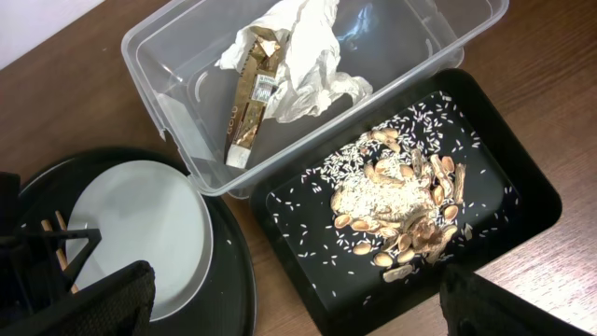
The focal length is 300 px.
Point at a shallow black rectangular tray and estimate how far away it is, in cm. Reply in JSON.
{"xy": [353, 302], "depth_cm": 33.7}
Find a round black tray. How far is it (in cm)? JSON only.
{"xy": [218, 313], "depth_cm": 35.2}
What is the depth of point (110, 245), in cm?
37.4
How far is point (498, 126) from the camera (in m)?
0.31
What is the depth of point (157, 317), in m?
0.35
